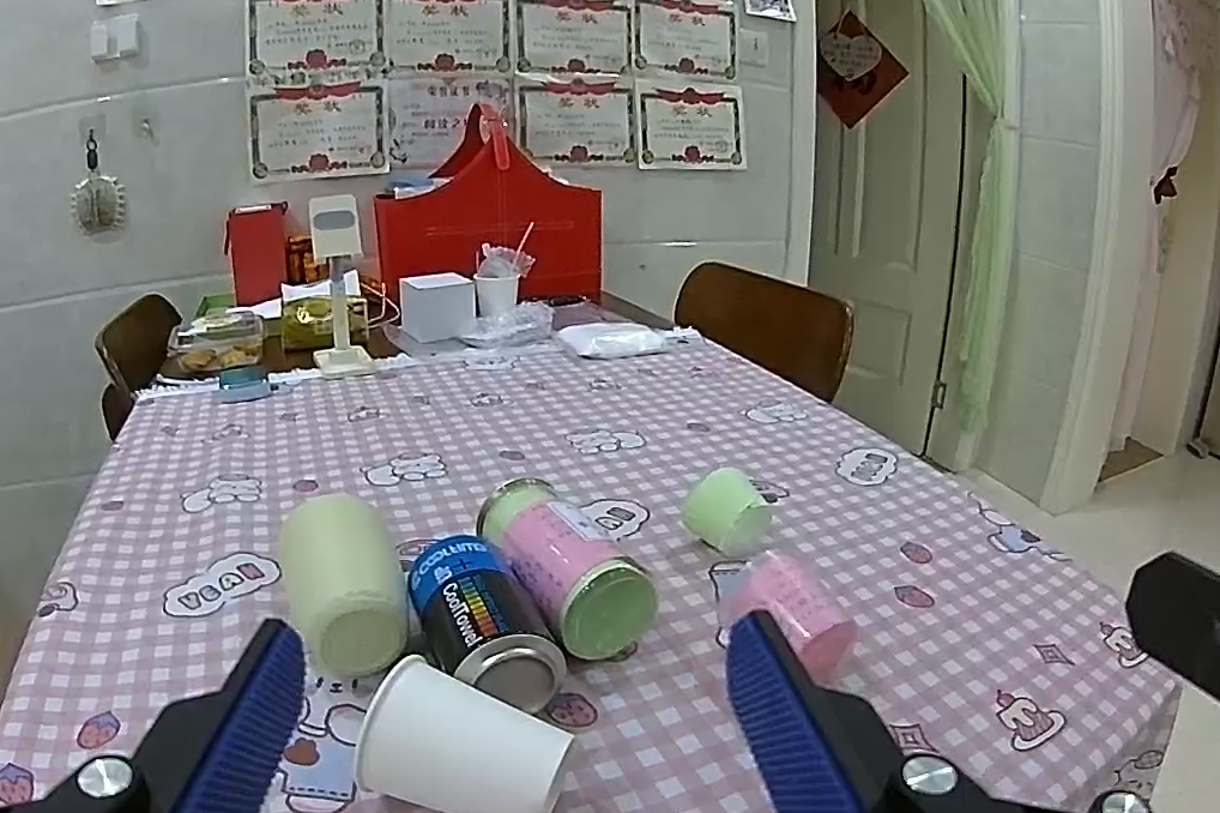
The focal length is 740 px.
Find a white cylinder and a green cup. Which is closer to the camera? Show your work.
White cylinder: at (442, 746), depth ≈ 30.4 cm
Green cup: at (722, 513), depth ≈ 52.6 cm
Depths: 30.4 < 52.6
Closer to the camera: white cylinder
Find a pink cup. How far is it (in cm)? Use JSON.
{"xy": [775, 584], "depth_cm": 41.4}
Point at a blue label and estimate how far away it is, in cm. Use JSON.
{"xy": [456, 556], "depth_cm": 43.5}
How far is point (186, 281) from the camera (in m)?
1.356
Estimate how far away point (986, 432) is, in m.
2.207
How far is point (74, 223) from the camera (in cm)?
124.0
